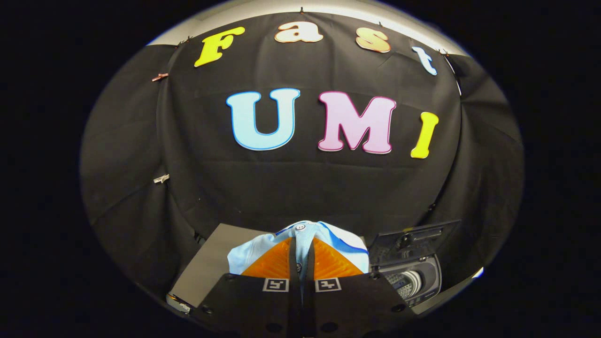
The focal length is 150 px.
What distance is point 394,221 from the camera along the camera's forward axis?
2.713ft

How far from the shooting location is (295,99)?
561mm

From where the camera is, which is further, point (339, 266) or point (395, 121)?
point (395, 121)

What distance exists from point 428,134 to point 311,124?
2.111ft

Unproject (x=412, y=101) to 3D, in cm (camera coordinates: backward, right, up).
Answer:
(-52.1, 53.7, 39.7)

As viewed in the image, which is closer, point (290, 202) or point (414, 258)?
point (414, 258)

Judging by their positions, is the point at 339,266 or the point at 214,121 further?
the point at 214,121

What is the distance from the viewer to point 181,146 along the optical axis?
24.84 inches

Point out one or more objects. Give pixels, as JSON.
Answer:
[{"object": "light blue garment", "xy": [305, 232]}, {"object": "small toy washing machine", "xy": [412, 277]}]

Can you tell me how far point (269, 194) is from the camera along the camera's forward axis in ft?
2.477

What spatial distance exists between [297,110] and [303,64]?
25.5cm

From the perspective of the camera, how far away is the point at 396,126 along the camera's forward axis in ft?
1.926

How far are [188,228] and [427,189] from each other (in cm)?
164.3

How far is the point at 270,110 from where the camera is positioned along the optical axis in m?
0.578

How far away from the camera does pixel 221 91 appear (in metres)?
0.523

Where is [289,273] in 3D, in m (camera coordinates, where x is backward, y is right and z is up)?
(-0.078, -0.010, -0.079)

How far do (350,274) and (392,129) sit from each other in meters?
0.715

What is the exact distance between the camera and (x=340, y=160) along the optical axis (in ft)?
2.216
